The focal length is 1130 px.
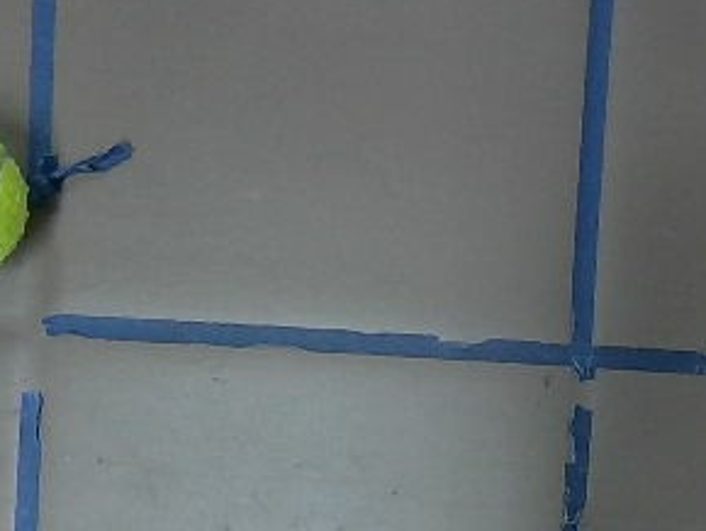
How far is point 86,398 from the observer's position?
50.6cm

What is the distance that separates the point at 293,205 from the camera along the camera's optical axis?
0.50 metres

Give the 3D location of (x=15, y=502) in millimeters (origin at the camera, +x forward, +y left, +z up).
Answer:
(508, 148, -105)

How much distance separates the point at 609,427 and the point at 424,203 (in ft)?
0.41

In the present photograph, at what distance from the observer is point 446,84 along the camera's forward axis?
1.613ft

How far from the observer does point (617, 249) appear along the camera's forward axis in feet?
1.57

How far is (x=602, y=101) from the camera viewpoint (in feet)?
1.58

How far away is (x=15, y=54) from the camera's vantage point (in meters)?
0.52

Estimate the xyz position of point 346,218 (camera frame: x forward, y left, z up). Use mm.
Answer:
(495, 2, 20)

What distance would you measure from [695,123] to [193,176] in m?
0.22

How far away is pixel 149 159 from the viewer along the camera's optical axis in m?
0.51

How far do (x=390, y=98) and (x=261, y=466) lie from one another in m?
0.17

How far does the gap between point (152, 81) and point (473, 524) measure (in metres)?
0.24

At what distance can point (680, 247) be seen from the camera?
1.562 feet

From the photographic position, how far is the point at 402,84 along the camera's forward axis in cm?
49.4

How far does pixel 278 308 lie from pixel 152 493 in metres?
0.10

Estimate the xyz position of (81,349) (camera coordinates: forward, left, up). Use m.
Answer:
(0.507, 0.118, -0.037)
